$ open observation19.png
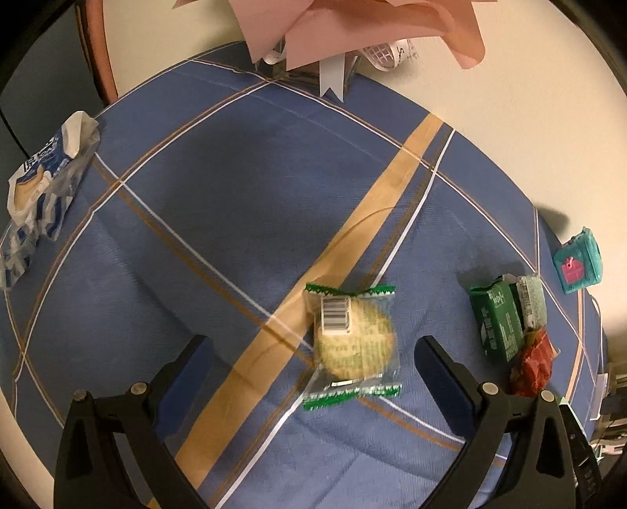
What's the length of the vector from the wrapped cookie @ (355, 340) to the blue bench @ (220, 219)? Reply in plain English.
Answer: I'd say 126 mm.
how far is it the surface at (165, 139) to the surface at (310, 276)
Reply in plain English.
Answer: About 205 mm apart.
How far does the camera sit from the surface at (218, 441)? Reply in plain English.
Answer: I'd say 116 mm.
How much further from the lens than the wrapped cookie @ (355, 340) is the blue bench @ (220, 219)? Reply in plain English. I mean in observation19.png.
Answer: I'd say 31 mm.
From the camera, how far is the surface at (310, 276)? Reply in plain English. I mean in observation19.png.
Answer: 164 mm from the camera.
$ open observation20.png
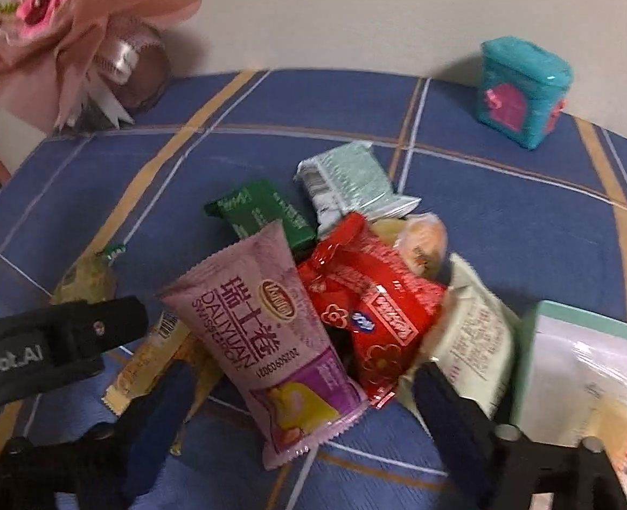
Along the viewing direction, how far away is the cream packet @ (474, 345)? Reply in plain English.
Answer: Somewhere near 129 mm.
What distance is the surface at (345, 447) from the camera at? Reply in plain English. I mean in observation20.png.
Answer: 143 mm from the camera.
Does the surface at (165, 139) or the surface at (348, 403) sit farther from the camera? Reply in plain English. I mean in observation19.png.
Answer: That would be the surface at (165, 139).
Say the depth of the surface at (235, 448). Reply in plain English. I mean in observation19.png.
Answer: 117 mm.
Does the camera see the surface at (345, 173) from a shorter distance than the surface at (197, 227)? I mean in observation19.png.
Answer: No
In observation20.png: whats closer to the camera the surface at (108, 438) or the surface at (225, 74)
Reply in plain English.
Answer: Should be the surface at (108, 438).
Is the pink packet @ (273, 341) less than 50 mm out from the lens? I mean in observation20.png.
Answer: No
